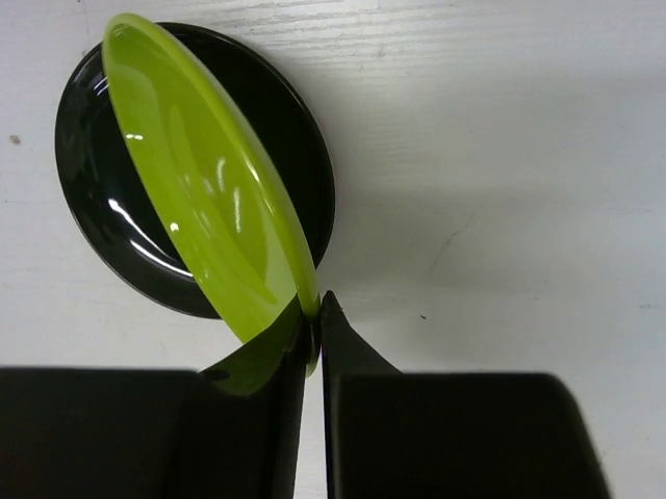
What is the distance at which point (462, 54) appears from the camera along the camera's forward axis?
171 mm

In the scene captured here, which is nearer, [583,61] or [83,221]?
[583,61]

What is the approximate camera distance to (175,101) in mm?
167

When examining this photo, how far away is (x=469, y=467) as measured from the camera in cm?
2.9

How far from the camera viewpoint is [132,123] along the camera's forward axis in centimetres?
18.3

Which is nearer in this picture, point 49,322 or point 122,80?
point 122,80

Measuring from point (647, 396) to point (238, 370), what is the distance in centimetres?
24.3

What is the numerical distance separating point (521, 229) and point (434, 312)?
6.3 centimetres

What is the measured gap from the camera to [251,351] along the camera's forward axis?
0.292ft

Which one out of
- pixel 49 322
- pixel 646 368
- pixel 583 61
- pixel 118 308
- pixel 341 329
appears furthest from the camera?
pixel 49 322

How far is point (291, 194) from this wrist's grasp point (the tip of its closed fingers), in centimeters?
6.7

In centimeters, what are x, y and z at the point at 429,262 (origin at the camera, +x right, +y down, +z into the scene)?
(5.0, 0.4, 21.3)

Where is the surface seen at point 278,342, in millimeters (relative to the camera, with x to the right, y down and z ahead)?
(-13, 20, 95)

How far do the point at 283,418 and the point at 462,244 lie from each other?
163 mm

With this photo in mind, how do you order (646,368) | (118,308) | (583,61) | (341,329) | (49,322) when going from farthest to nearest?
1. (49,322)
2. (118,308)
3. (646,368)
4. (583,61)
5. (341,329)

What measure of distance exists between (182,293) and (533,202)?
191 mm

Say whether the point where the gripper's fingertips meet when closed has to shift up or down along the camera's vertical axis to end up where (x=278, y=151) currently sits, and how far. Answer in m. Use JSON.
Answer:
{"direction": "up", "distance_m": 0.065}

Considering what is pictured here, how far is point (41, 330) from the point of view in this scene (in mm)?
299

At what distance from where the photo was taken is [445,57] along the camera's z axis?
0.173 m

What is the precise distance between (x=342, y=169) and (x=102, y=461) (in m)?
0.184

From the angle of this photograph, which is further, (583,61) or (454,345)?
(454,345)

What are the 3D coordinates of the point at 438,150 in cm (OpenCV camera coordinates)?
(4.9, -4.9, 18.9)

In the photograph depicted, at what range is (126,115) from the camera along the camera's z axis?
18.2cm

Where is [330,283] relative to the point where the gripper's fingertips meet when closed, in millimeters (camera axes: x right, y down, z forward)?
(5, -1, 81)

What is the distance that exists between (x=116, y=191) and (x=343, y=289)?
0.134 metres

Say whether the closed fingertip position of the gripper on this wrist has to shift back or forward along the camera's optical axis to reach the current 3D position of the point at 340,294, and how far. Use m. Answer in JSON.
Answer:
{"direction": "forward", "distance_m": 0.083}

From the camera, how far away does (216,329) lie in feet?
0.863
